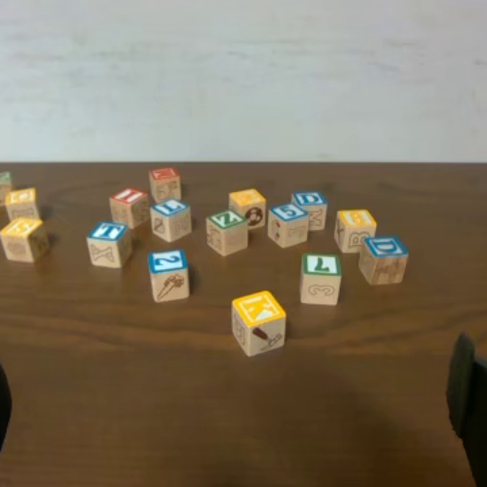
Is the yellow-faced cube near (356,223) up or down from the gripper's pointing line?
down
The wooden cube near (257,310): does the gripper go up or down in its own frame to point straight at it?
down
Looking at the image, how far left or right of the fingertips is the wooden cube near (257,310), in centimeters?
right 2.2
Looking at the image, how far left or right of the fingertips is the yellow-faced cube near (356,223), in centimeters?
right 12.2
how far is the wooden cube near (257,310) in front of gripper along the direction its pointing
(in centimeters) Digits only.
19.0
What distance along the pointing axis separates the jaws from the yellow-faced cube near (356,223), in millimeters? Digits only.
312
